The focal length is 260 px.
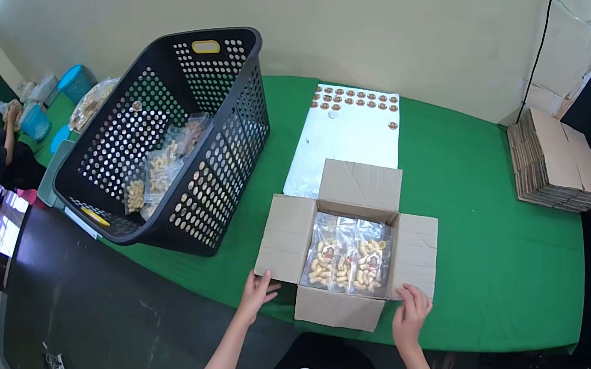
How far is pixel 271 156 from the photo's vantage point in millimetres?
801

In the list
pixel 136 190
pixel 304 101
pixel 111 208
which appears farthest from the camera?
pixel 304 101

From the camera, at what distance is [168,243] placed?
436 mm

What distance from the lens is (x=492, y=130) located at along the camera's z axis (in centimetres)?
78.9

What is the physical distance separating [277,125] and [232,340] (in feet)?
2.16

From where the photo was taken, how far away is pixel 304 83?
0.92 meters

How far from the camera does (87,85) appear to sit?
1242mm

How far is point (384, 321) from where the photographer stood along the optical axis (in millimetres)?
510

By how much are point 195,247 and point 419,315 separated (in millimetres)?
495

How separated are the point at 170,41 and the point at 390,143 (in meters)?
0.76

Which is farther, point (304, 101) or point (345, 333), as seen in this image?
point (304, 101)

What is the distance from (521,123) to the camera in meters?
0.70

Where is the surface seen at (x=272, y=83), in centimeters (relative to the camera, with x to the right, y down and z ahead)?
(-8.8, -37.8, 93.2)

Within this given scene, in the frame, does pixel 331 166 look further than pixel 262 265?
Yes

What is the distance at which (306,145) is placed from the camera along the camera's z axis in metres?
0.81

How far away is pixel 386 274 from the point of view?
1.812ft

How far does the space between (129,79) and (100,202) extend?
375mm

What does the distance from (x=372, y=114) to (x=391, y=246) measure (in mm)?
463

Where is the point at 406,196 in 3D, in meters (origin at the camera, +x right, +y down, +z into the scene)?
(0.318, 0.035, 0.704)

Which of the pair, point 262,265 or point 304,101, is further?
point 304,101

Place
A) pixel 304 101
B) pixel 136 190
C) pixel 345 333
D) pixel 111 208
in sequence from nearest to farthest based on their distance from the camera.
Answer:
pixel 345 333 → pixel 111 208 → pixel 136 190 → pixel 304 101

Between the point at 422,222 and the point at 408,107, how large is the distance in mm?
481

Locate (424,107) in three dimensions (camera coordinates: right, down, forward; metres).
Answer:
(0.472, -0.281, 0.846)
